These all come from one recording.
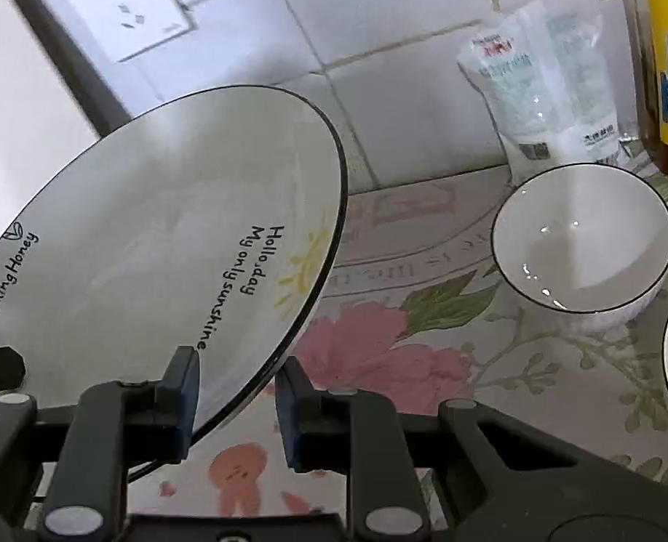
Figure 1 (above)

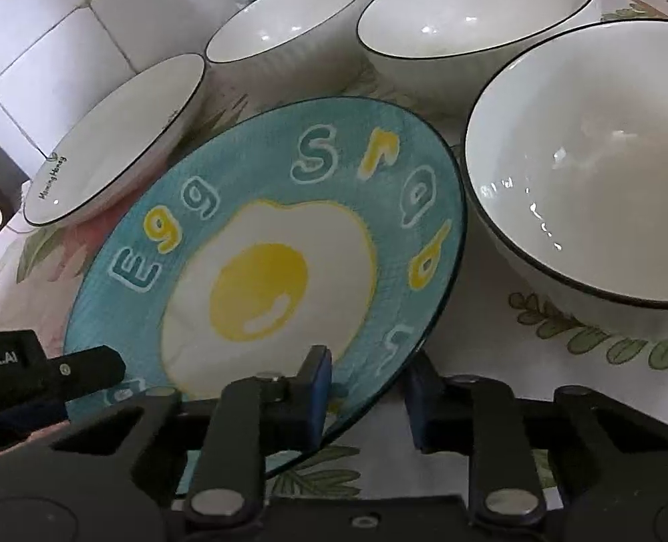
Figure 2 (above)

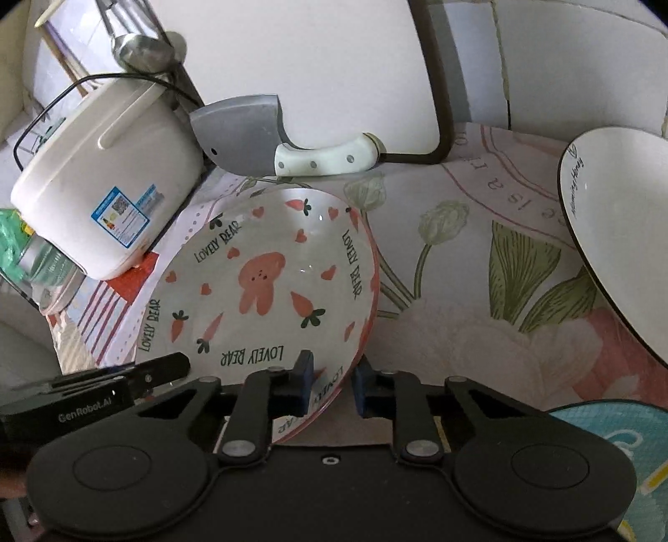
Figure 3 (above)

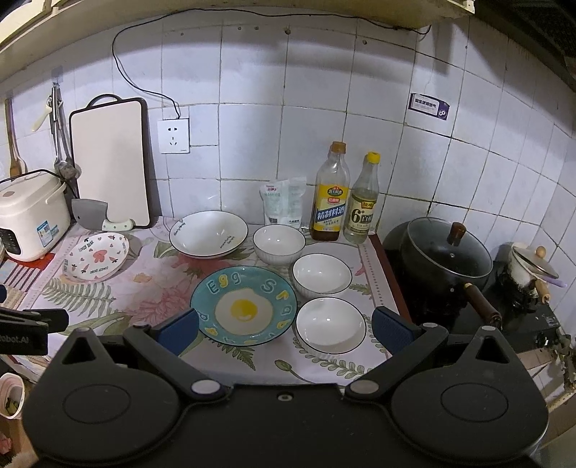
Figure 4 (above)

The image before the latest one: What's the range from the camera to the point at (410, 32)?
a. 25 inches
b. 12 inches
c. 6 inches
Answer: c.
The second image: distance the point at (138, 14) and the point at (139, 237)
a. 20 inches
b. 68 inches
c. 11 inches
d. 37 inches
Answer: c.
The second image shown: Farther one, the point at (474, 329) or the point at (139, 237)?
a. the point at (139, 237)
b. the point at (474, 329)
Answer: a.
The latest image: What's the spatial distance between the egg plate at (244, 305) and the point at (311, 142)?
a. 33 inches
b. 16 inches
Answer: b.
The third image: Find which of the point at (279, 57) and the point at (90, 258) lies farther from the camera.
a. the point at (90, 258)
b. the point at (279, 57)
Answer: a.
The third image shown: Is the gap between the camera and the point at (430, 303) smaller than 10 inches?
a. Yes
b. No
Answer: a.
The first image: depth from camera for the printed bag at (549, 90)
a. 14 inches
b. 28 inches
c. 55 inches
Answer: a.
